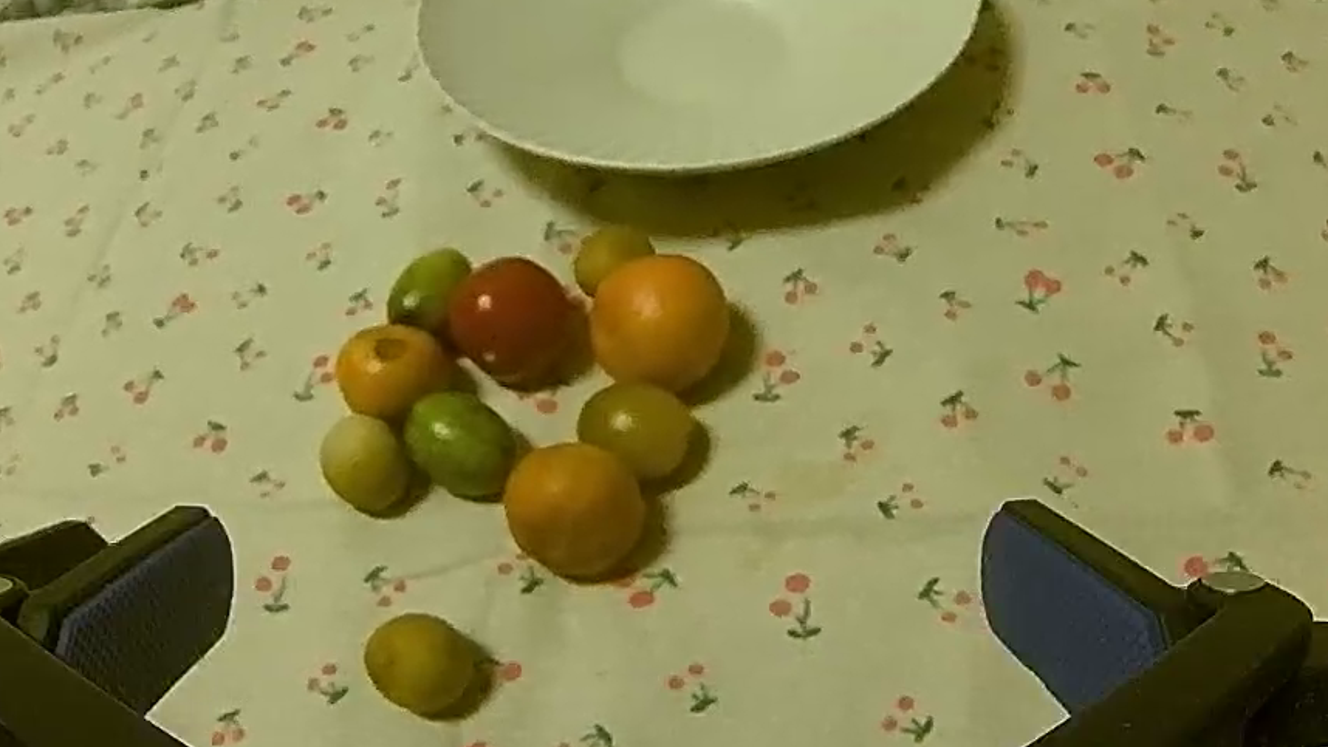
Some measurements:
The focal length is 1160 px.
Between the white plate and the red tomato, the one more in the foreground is the red tomato.
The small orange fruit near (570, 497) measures 3.8 centimetres across.
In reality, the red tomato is 3.8 centimetres wide.
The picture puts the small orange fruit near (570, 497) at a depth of 29.7 centimetres.
